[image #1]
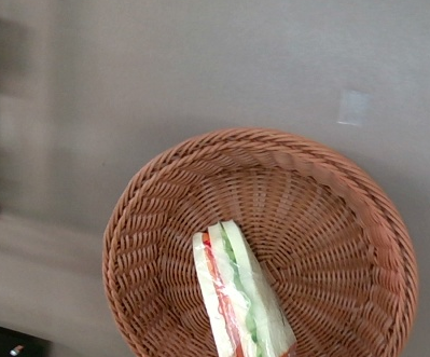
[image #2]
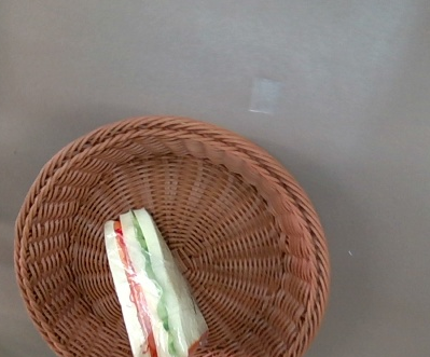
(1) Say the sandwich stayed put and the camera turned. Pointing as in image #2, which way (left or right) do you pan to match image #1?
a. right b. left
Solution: b
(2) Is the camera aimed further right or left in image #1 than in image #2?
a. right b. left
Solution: b
